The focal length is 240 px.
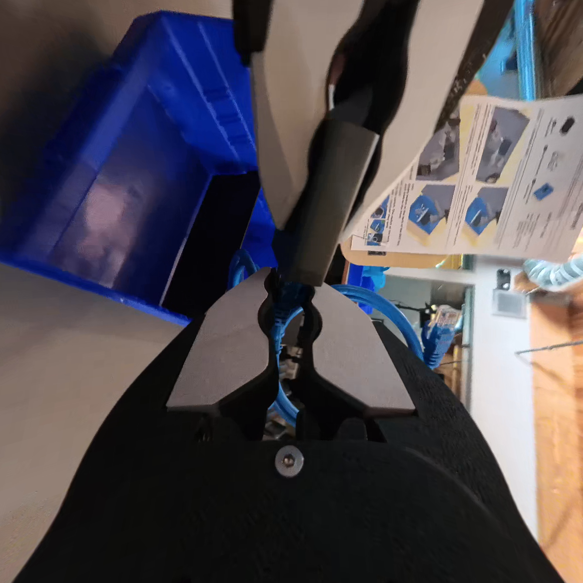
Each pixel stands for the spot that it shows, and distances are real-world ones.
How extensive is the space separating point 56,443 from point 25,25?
0.961 ft

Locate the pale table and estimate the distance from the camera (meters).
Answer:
(63, 378), 0.197 meters

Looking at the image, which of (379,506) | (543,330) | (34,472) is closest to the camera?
(379,506)

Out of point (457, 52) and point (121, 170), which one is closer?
point (457, 52)

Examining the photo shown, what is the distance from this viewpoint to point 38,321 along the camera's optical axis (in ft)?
0.582

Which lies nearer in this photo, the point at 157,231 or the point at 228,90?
the point at 228,90

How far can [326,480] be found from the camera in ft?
0.155

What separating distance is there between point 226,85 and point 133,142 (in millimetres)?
97

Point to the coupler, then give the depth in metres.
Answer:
[328, 202], 0.089 metres

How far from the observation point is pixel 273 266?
1.357 ft

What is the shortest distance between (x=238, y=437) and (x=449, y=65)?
138 millimetres

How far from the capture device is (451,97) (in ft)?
0.306

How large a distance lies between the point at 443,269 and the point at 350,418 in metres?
4.457

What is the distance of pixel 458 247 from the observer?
0.531m

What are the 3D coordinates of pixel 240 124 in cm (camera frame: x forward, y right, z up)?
(24.8, -5.1, 16.9)

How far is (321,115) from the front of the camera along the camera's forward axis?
0.084 metres

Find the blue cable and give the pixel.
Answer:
(285,312)

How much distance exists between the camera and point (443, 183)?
485mm

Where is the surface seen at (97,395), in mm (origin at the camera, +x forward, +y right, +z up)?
(226, -179, -96)

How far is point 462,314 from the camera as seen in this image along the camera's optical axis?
3.870m
